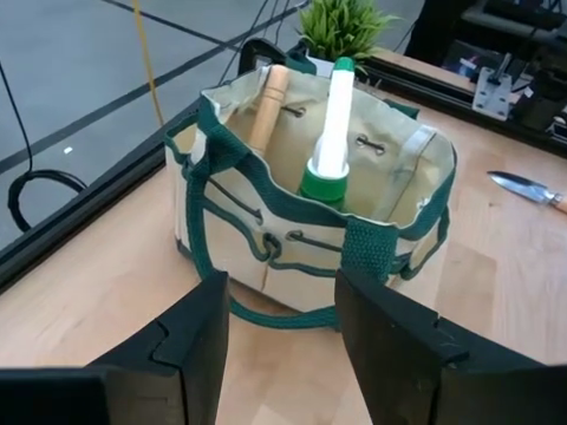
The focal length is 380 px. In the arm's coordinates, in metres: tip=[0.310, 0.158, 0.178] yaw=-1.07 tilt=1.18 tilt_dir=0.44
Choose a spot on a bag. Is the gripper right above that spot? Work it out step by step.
Bag: pixel (260, 234)
Where the gripper would land: below the picture
Error right in the picture ≈ 0.010 m
Error up in the picture ≈ 0.094 m
Picture right, in the arm's axes = (cos(yaw), sin(yaw)) = (cos(-1.07), sin(-1.07)) = (0.480, -0.877)
Picture up, in the arm's axes = (-sin(yaw), cos(yaw)) = (0.877, 0.480)
Move = error right * picture right + error up * picture up = 0.010 * (0.480, -0.877) + 0.094 * (0.877, 0.480) = (0.087, 0.036) m
New position = tip + move = (0.310, 0.158) + (0.087, 0.036) = (0.397, 0.194) m
Distance to move = sqrt(0.087^2 + 0.036^2) = 0.094 m
Lined up (within 0.02 m)? 0.094 >= 0.02, so no
